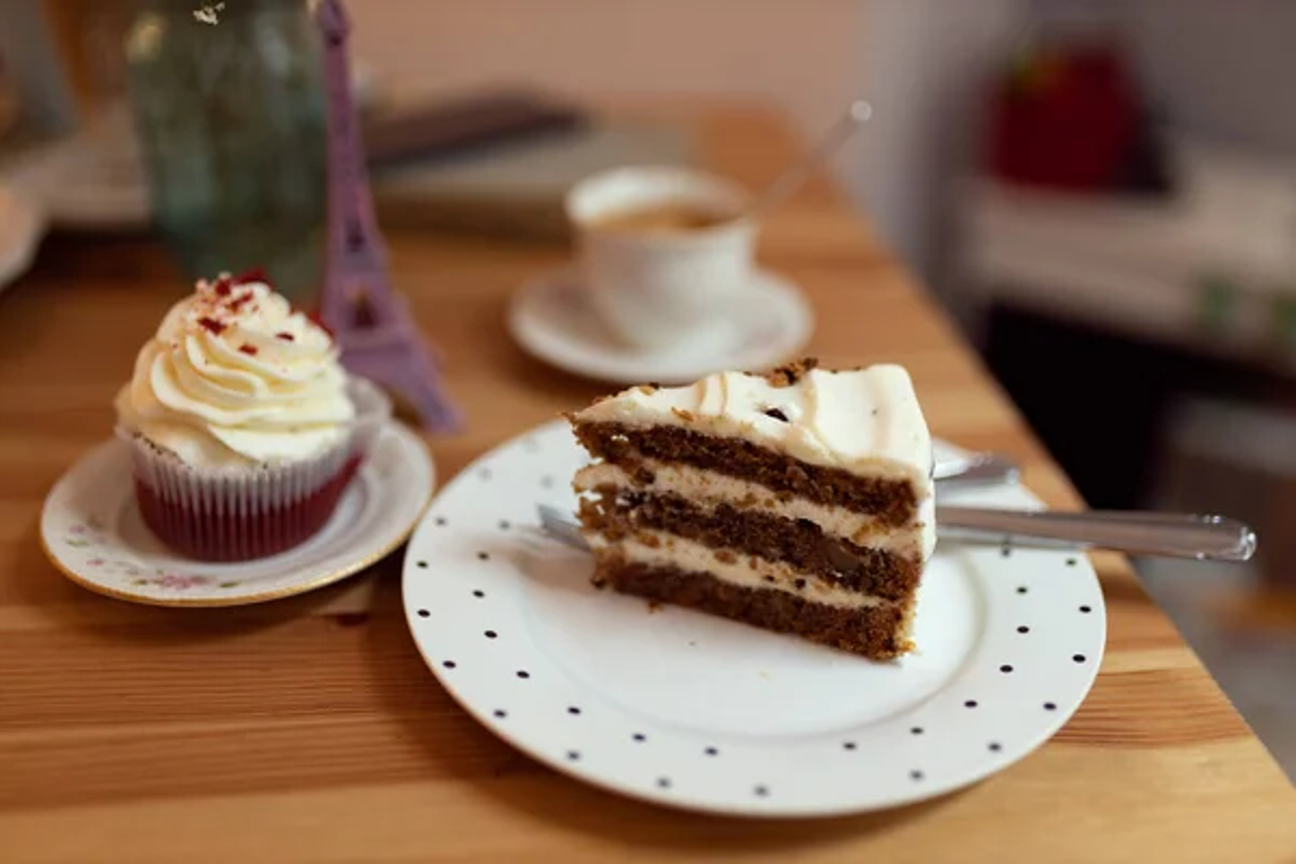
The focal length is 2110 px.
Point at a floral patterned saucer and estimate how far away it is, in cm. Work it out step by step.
Pixel: (171, 579)
Edge pixels: (46, 549), (426, 506)
Size in the image = sqrt((426 - 46)**2 + (549 - 506)**2) = 382 px
Physical size ~ 12.1 cm
Distance from the camera = focal length * physical size / size in the image = 2110 * 12.1 / 382 = 66.8 cm
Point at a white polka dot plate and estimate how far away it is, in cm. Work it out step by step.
Pixel: (735, 675)
Edge pixels: (411, 616), (1078, 700)
Size in the image = sqrt((1078 - 411)**2 + (700 - 616)**2) = 672 px
Physical size ~ 19.7 cm
Distance from the camera = focal length * physical size / size in the image = 2110 * 19.7 / 672 = 61.9 cm
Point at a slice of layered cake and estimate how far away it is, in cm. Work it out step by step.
Pixel: (765, 500)
Edge pixels: (584, 469), (934, 525)
Size in the image = sqrt((934 - 584)**2 + (525 - 469)**2) = 354 px
Physical size ~ 11.0 cm
Distance from the camera = focal length * physical size / size in the image = 2110 * 11.0 / 354 = 65.6 cm
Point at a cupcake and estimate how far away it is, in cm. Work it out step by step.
Pixel: (243, 424)
Edge pixels: (234, 560), (251, 279)
Size in the image = sqrt((251 - 234)**2 + (560 - 279)**2) = 282 px
Physical size ~ 8.7 cm
Distance from the camera = focal length * physical size / size in the image = 2110 * 8.7 / 282 = 65.1 cm
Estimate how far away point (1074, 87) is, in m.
1.178
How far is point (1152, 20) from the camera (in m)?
1.224
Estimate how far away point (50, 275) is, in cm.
86.5
